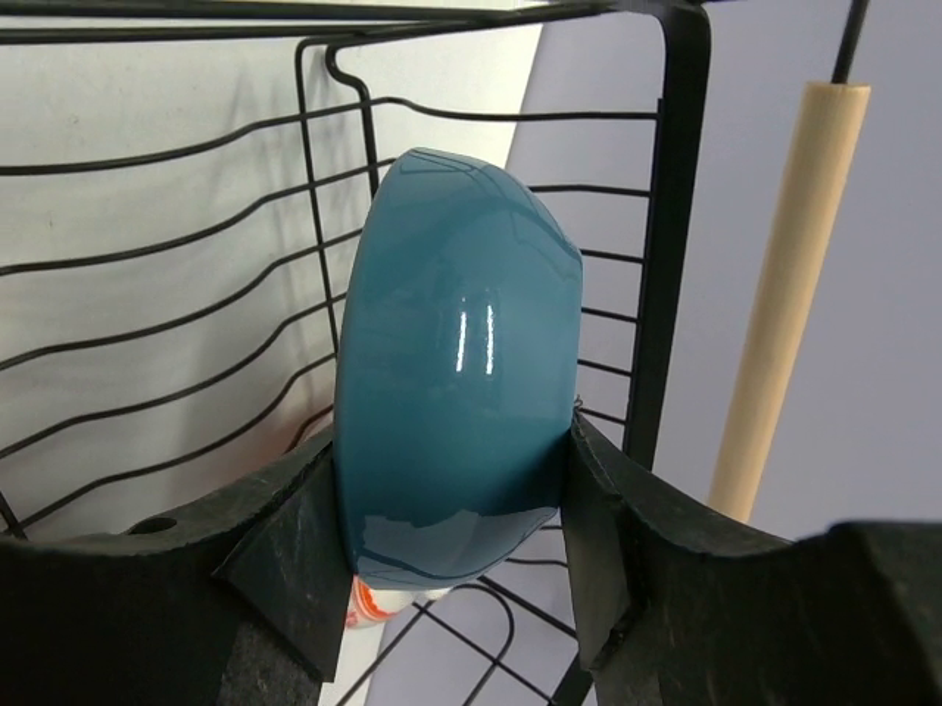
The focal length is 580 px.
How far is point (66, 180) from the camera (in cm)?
17.9
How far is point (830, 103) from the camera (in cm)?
17.3
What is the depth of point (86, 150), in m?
0.182
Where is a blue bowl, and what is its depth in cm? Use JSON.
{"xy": [457, 366], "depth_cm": 10.7}
